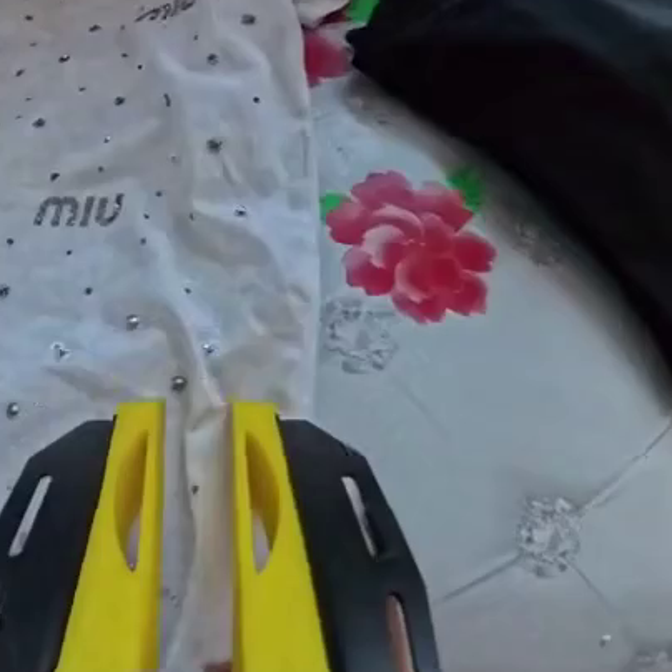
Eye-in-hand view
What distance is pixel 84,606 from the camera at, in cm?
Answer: Estimated at 5.6 centimeters.
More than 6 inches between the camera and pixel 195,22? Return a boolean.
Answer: True
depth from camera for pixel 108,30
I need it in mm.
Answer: About 263 millimeters from the camera.
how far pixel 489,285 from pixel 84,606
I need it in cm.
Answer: approx 22.2 centimeters
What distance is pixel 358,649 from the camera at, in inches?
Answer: It's 2.4 inches away.
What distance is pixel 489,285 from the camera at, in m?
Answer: 0.236 meters, roughly.
